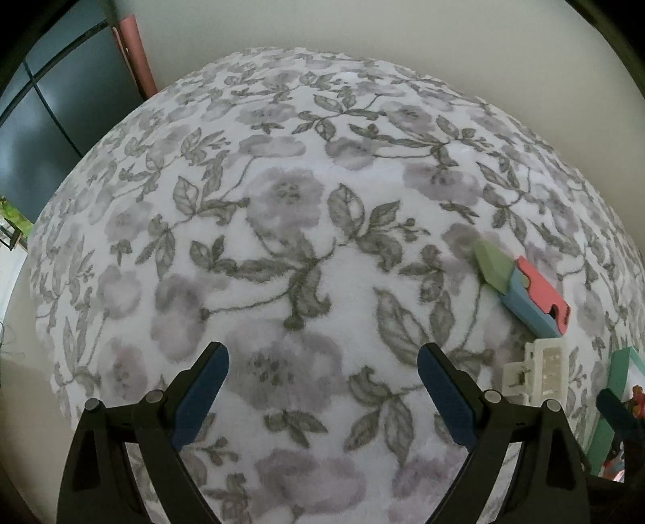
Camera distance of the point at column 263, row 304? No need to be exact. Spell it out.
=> Fifteen centimetres
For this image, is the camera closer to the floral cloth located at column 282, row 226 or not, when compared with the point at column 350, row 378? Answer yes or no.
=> No
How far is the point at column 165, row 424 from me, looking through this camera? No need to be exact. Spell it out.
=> Six centimetres
